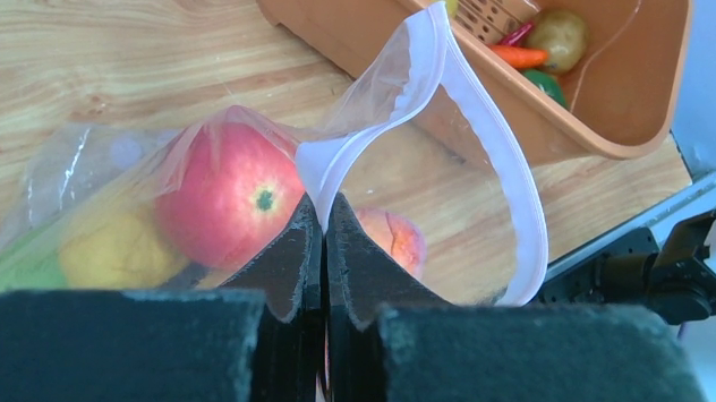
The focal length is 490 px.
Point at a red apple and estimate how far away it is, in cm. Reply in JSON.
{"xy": [226, 213], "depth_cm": 23.9}
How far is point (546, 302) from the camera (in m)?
0.505
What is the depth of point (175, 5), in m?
0.435
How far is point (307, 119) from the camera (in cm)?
45.7
